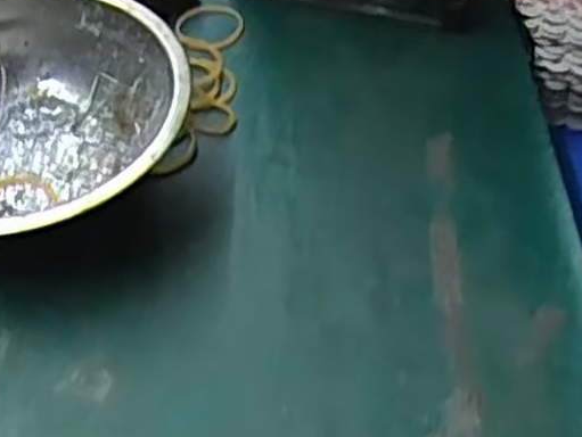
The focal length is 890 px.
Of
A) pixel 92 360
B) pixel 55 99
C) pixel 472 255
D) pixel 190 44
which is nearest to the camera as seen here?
pixel 92 360

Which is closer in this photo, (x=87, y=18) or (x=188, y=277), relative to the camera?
(x=188, y=277)

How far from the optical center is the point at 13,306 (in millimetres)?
297

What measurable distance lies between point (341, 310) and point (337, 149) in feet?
0.261

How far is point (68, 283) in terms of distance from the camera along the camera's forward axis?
0.306m

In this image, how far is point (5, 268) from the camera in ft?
1.004

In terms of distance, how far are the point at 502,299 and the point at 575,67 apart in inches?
30.16

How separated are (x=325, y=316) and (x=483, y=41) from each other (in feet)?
0.562

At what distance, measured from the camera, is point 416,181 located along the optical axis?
0.347 metres

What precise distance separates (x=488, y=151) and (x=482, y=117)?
0.062 feet

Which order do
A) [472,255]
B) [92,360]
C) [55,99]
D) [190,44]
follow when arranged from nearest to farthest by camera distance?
[92,360]
[472,255]
[55,99]
[190,44]

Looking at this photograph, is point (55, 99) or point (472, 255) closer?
point (472, 255)

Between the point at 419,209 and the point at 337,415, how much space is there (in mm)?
92

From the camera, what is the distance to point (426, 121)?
0.371 meters

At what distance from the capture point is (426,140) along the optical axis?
0.364m

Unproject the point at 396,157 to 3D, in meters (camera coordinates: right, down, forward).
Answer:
(0.042, -0.024, 0.356)

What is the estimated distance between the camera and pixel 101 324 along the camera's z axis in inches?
11.64

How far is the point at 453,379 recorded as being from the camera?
0.293 metres

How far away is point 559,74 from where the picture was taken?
1017mm

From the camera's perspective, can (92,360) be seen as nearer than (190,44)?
Yes

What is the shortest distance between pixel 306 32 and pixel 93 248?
157 millimetres

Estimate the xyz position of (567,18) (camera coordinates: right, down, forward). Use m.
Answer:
(0.315, -0.228, 1.022)

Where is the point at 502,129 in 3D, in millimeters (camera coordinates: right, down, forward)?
(86, -37, 368)
